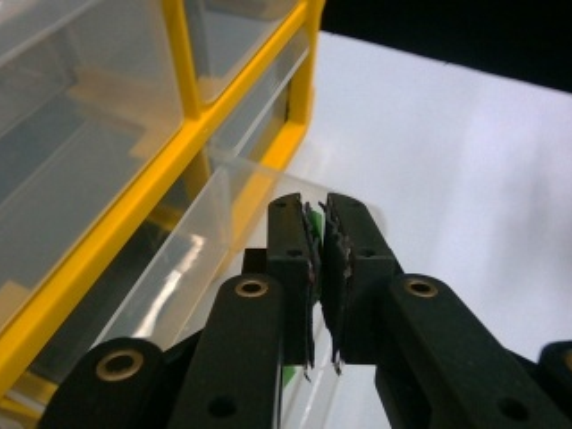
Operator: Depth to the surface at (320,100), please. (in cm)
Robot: 36.2
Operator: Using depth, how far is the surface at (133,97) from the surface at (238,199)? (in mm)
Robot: 82
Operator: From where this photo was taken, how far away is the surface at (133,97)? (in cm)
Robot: 12.7
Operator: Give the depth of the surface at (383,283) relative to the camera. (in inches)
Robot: 3.1
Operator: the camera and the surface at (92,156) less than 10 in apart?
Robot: Yes.
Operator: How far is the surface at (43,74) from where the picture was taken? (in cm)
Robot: 9.4
